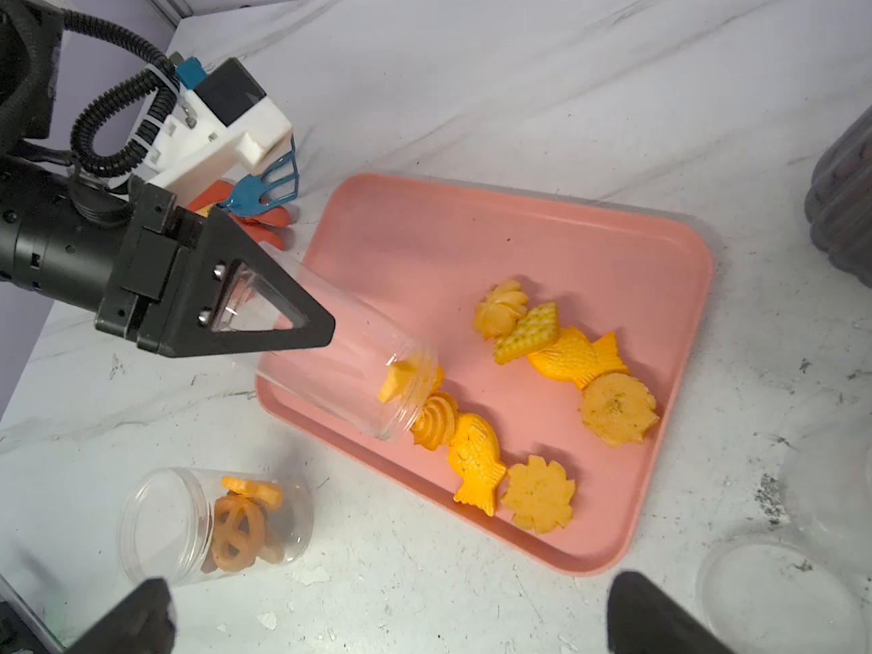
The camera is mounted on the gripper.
How far is the pink tray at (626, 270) in front of your fingers, counting only the direction they point? [metres] Roughly is fine.
0.24
Sideways move to line up with the pink tray, please. [metres] Roughly is fine. Positive means right.
0.16
